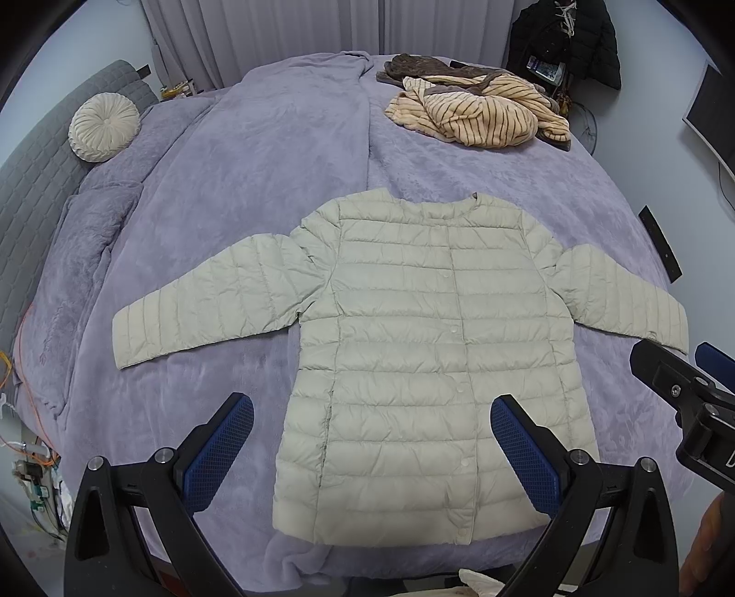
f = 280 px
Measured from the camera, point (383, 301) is 395 mm away.
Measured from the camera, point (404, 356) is 353 mm away.
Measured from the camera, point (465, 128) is 559 mm away.
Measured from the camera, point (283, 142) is 587 mm away.
